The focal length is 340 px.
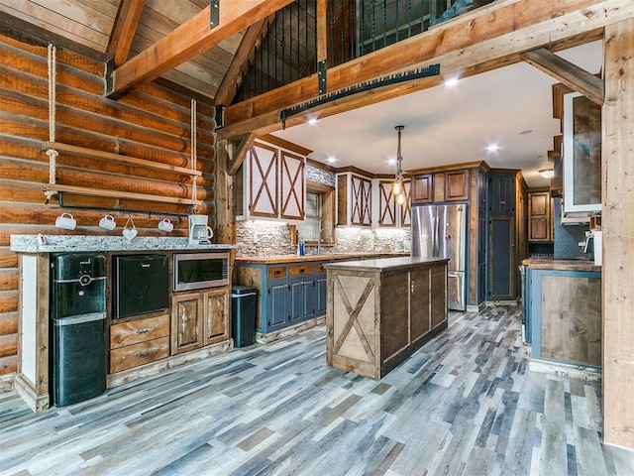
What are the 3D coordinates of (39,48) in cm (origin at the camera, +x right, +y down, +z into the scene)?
(-243, -166, 298)

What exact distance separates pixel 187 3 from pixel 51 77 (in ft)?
5.02

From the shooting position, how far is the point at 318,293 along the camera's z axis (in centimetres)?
519

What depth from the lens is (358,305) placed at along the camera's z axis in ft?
10.7

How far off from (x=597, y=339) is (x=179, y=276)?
4.04 m

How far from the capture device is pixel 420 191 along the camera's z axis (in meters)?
6.98

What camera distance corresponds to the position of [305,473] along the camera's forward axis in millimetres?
1877

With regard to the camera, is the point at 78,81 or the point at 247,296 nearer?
the point at 78,81

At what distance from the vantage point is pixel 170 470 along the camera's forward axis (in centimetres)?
190

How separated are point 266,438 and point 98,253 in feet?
6.53

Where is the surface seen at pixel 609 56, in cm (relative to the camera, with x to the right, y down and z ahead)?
(183, -114, 213)

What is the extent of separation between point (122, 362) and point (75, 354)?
1.45 ft

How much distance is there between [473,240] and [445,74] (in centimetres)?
443

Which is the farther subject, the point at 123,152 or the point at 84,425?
the point at 123,152

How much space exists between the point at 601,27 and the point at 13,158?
14.5 ft

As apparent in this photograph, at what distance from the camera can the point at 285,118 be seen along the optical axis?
3684 millimetres

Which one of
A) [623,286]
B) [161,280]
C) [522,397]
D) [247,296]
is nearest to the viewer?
[623,286]

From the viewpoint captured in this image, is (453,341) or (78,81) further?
(453,341)

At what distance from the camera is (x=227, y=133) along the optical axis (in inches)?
171

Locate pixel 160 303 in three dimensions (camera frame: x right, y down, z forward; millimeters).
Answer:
(-1515, 640, 3307)

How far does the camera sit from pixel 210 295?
381 centimetres

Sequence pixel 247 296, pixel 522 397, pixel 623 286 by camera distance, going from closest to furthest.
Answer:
pixel 623 286 < pixel 522 397 < pixel 247 296

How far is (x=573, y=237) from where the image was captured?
4.96 metres
